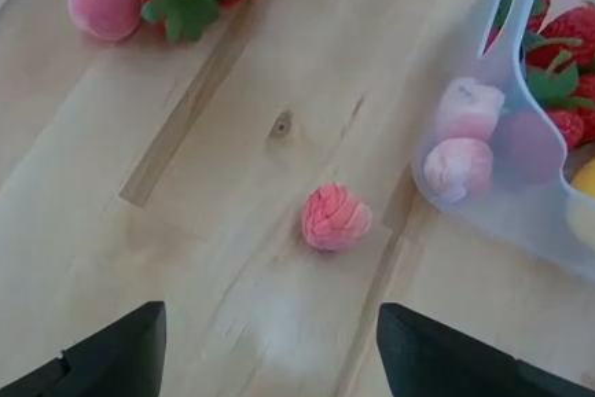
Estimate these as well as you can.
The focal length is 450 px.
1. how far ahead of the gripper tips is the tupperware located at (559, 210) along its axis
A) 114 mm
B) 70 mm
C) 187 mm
B)
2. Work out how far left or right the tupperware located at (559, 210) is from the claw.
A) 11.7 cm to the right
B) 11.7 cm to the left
A)
